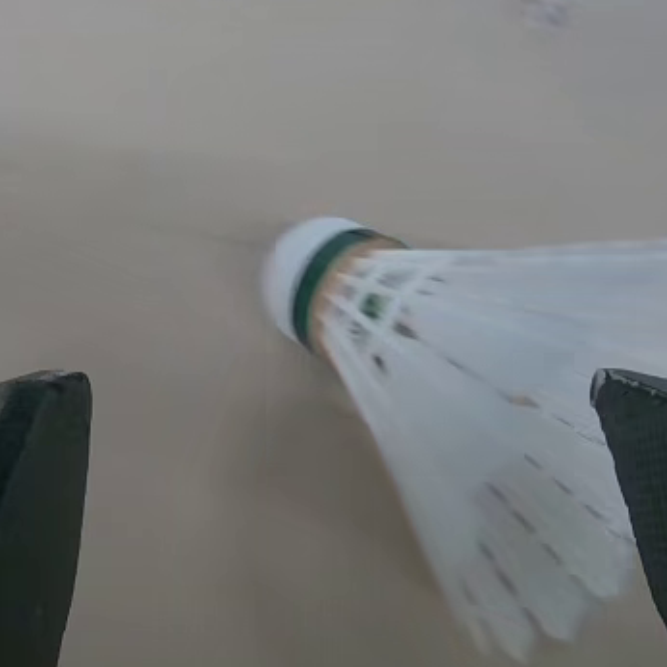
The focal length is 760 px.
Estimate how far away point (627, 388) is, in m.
0.09
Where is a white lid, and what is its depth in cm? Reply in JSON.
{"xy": [293, 249], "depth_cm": 14.2}
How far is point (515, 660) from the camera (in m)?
0.10
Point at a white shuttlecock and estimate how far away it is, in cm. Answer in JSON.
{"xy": [465, 355], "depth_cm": 11.8}
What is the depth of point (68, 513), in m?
0.09
